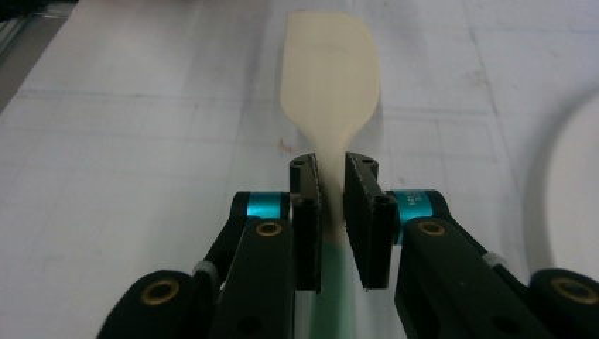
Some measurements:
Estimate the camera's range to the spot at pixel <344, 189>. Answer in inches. Roughly 3.8 in.
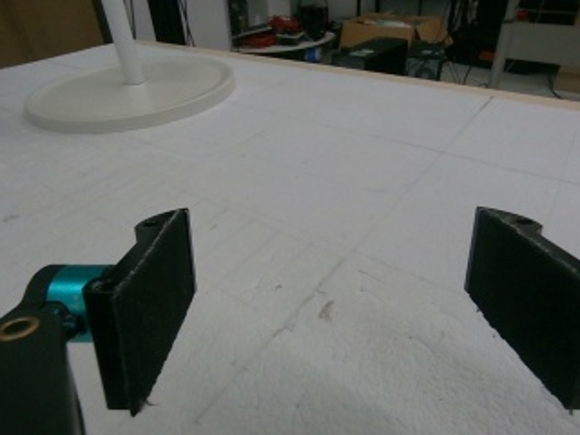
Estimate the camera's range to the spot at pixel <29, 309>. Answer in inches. Roughly 2.7 in.
